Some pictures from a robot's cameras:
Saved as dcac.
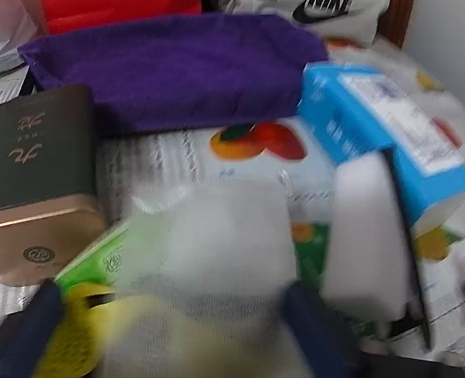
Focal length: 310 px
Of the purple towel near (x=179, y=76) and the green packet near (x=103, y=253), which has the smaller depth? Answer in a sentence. Looking at the purple towel near (x=179, y=76) and the green packet near (x=103, y=253), the camera sits closer to the green packet.
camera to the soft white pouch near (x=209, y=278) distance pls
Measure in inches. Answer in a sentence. Along the camera's viewing axis, the soft white pouch near (x=209, y=278) is 4.3 inches out.
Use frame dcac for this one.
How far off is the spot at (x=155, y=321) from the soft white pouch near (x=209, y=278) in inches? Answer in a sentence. Measured in 3D, the distance from the soft white pouch near (x=209, y=278) to the spot at (x=155, y=321) is 1.0 inches.
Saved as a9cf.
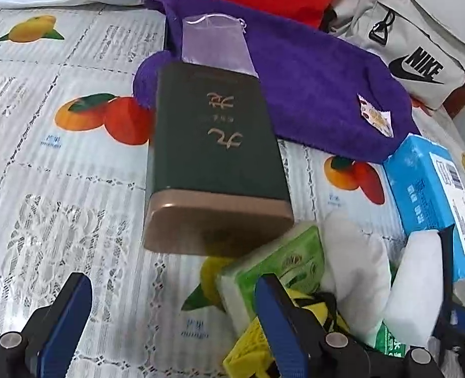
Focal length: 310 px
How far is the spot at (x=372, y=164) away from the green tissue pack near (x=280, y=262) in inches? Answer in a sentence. The direct distance between the spot at (x=372, y=164) and the green tissue pack near (x=280, y=262) works out to 8.4 inches.
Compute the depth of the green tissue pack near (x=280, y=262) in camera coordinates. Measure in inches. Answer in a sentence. Seen from the camera, the green tissue pack near (x=280, y=262) lies at a depth of 6.8 inches.
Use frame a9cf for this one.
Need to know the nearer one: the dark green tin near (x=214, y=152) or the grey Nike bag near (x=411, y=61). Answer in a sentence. In the depth comparison of the dark green tin near (x=214, y=152) and the grey Nike bag near (x=411, y=61), the closer one is the dark green tin.
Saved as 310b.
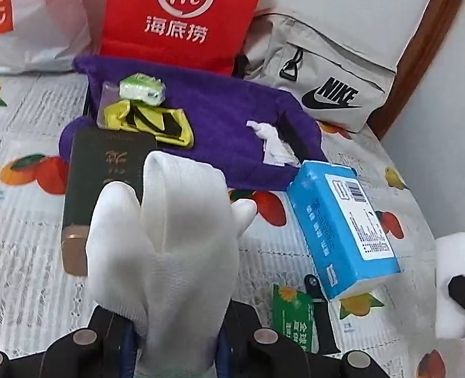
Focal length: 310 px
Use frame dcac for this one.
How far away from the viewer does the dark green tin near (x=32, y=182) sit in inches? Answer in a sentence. The distance between the lens and the dark green tin near (x=32, y=182) is 5.1 inches.
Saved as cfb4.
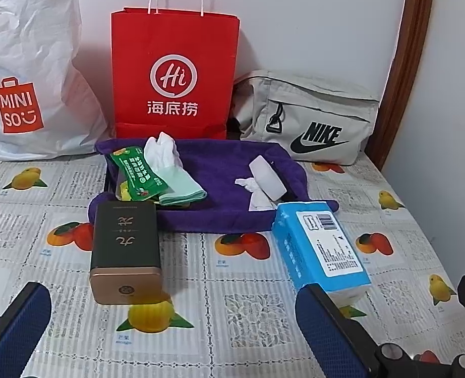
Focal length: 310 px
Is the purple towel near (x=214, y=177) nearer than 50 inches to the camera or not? Yes
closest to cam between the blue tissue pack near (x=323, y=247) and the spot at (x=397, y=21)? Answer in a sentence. Between the spot at (x=397, y=21) and the blue tissue pack near (x=323, y=247), the nearer to the camera turns out to be the blue tissue pack near (x=323, y=247).
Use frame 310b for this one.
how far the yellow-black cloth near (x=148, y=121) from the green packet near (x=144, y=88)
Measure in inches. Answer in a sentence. The distance of the yellow-black cloth near (x=148, y=121) from the green packet near (x=144, y=88) is about 1.6 inches.
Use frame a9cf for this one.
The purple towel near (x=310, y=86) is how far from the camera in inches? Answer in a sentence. The estimated depth of the purple towel near (x=310, y=86) from the camera is 14.2 inches.
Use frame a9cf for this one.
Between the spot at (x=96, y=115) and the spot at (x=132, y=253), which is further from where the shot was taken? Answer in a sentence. Looking at the spot at (x=132, y=253) and the spot at (x=96, y=115), the one further back is the spot at (x=96, y=115).
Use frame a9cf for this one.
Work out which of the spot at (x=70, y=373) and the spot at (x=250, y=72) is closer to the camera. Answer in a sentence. Comparing the spot at (x=70, y=373) with the spot at (x=250, y=72), the nearer to the camera is the spot at (x=70, y=373).
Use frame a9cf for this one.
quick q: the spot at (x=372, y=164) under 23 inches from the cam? Yes
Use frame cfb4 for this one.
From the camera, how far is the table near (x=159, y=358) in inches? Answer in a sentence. From the lens, the table near (x=159, y=358) is about 11.5 inches away.
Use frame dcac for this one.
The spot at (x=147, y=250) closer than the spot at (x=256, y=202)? Yes
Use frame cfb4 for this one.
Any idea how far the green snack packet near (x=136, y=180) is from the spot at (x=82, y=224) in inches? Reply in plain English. Straight-line distance, the green snack packet near (x=136, y=180) to the spot at (x=82, y=224): 4.2 inches.
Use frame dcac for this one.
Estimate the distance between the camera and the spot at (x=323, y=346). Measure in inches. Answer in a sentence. The spot at (x=323, y=346) lies at roughly 3.0 inches from the camera.
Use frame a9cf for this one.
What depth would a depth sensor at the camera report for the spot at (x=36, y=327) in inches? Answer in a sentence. From where the picture was taken, the spot at (x=36, y=327) is about 2.7 inches away.
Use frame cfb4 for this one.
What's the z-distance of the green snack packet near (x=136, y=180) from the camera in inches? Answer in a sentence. Seen from the camera, the green snack packet near (x=136, y=180) lies at a depth of 17.7 inches.
